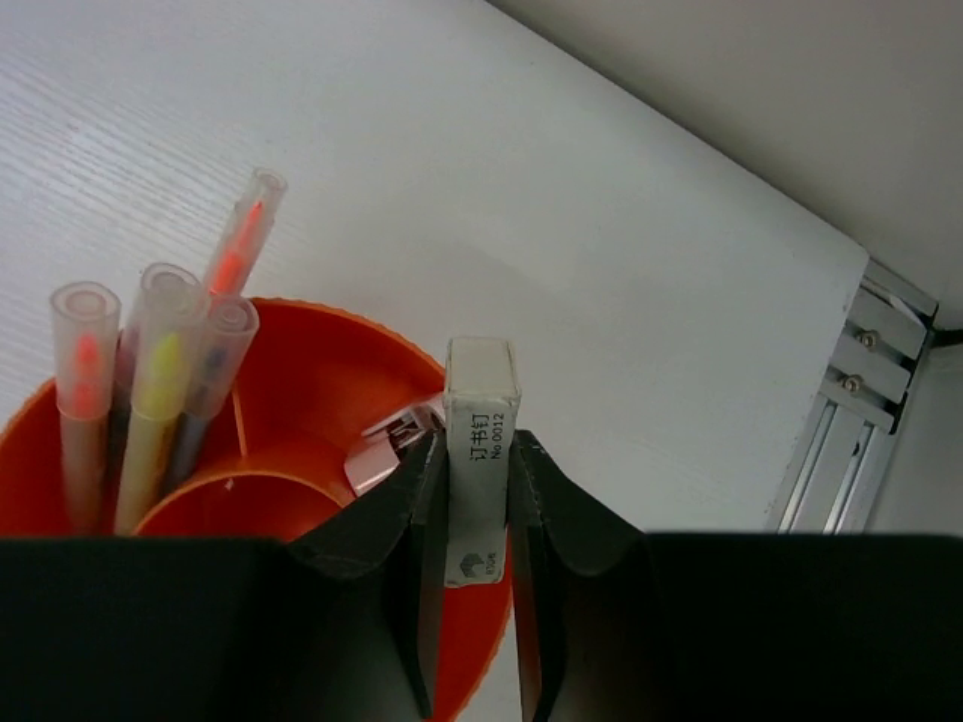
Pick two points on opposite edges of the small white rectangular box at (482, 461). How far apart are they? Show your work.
True span ≈ 6.0 cm
Endpoints: (482, 339), (482, 584)
Span in the image = 584 - 339 = 245 px
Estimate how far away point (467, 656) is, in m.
0.184
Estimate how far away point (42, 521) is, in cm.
16.7
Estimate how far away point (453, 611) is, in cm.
19.6
